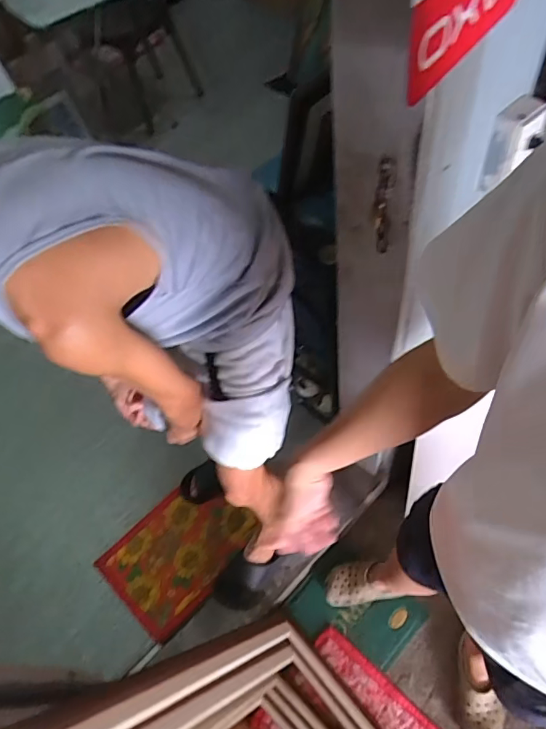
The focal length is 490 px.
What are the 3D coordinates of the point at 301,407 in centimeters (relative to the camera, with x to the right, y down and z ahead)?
(10.7, 16.3, 164.1)

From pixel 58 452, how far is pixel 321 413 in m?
0.87

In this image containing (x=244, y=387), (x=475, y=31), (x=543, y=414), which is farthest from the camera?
(x=244, y=387)

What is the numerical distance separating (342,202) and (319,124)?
0.40m

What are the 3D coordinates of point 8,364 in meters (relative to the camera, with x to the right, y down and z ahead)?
(-0.840, 0.024, 1.701)

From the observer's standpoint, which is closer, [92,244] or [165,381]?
[92,244]

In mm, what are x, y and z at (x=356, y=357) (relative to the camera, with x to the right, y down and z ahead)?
(185, -4, 1047)

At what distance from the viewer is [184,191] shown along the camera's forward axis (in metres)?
0.71

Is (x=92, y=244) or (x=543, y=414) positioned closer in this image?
(x=543, y=414)

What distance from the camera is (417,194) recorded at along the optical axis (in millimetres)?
652

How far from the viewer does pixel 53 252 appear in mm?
576

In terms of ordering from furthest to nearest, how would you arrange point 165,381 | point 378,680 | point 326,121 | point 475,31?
point 378,680 → point 326,121 → point 165,381 → point 475,31

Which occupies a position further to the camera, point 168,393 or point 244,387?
point 244,387

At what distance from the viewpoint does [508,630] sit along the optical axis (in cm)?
44.6

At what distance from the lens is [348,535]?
1.37m

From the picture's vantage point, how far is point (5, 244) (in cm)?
61.5

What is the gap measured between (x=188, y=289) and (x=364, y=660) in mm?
1058

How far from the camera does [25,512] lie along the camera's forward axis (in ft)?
5.30

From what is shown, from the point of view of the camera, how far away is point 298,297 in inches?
44.78

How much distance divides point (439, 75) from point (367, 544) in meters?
1.21

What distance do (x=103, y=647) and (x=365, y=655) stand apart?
74.8cm

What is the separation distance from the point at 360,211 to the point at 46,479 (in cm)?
139.9

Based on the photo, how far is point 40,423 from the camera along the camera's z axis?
167.2 cm
